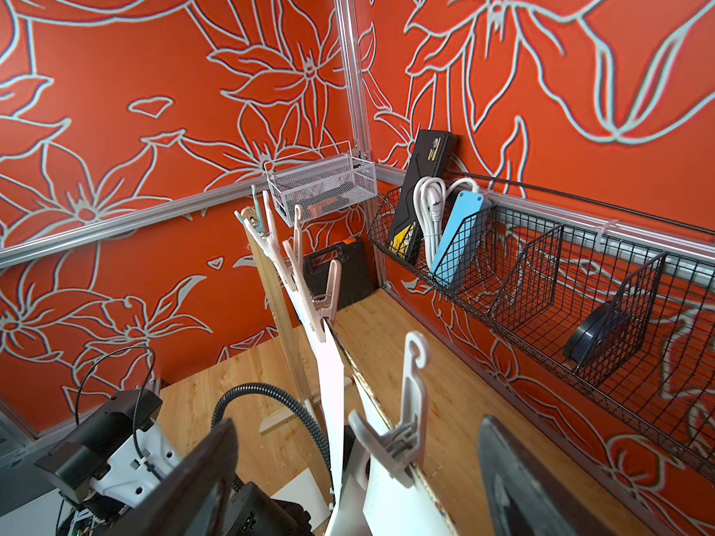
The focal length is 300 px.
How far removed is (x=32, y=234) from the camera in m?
0.635

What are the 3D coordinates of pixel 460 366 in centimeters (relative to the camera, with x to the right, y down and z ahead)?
(25.0, 22.1, 72.6)

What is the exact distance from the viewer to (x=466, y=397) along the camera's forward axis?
659 millimetres

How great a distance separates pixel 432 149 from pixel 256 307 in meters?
0.665

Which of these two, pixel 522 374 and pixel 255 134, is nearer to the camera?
pixel 522 374

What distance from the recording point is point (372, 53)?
0.707m

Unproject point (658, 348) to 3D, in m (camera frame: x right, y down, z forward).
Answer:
(0.387, 0.096, 0.385)

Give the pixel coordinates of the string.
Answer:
[431, 496]

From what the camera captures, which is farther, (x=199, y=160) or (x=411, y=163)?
(x=199, y=160)

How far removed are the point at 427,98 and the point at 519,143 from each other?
227mm

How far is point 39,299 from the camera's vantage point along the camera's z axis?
682 mm

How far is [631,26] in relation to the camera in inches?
11.88

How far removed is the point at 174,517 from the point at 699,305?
0.501 metres

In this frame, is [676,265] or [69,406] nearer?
[676,265]

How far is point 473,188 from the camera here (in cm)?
49.9

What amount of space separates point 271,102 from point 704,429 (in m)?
0.937

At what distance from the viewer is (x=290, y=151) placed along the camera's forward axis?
0.804 meters

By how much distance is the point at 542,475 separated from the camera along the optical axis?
6.9cm
